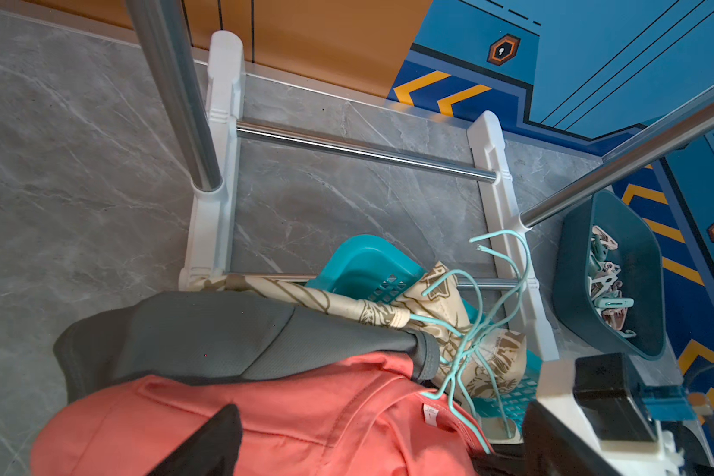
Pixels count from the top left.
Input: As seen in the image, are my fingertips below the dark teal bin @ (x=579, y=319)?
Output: yes
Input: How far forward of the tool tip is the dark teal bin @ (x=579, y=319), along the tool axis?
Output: 26.8cm
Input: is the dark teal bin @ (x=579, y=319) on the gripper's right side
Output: yes
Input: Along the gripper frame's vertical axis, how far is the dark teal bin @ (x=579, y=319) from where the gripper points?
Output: 17.7cm down
